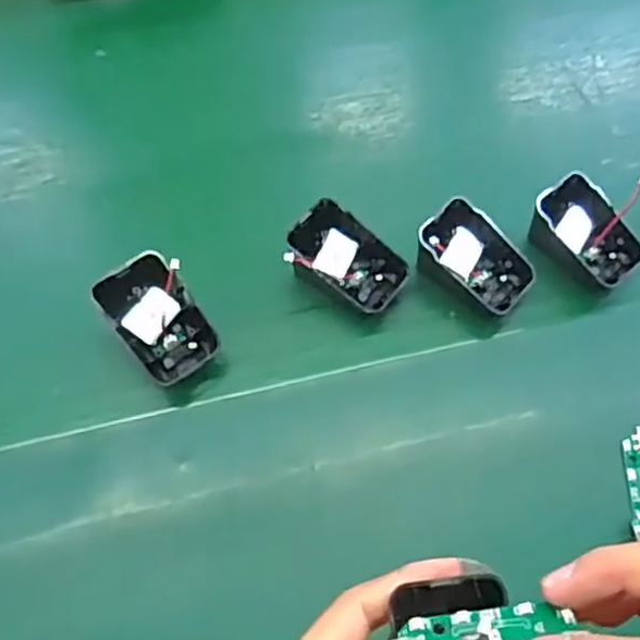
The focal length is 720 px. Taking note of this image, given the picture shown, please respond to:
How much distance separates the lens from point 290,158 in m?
0.637

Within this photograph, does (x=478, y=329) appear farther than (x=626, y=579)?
Yes

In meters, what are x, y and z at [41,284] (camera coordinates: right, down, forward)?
(-0.195, -0.025, 0.531)

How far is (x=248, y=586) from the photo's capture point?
14.46 inches

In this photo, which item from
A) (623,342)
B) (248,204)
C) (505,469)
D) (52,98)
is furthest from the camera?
(52,98)

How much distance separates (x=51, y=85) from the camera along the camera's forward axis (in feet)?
2.311

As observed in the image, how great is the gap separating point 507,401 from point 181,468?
17.8 centimetres

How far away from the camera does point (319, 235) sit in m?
0.426

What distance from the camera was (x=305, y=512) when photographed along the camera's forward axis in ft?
1.224

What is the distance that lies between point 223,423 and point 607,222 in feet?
0.846

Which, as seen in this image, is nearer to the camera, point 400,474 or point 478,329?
point 400,474

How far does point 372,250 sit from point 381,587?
216 millimetres

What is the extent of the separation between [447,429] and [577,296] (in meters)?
0.131

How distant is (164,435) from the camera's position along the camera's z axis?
387 millimetres

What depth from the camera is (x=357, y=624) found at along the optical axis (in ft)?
0.853

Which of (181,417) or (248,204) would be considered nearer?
(181,417)

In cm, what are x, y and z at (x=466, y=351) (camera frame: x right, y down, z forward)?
(8.3, 1.7, 40.4)

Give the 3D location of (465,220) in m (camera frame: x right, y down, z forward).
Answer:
(0.088, -0.060, 0.431)

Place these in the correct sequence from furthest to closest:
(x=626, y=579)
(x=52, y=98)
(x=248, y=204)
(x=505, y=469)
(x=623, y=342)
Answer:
(x=52, y=98) → (x=248, y=204) → (x=623, y=342) → (x=505, y=469) → (x=626, y=579)

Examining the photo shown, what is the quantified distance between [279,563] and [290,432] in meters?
0.064

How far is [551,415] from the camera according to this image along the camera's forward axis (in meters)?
0.390

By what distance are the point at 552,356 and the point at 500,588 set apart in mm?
187

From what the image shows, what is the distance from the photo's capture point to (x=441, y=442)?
1.266ft
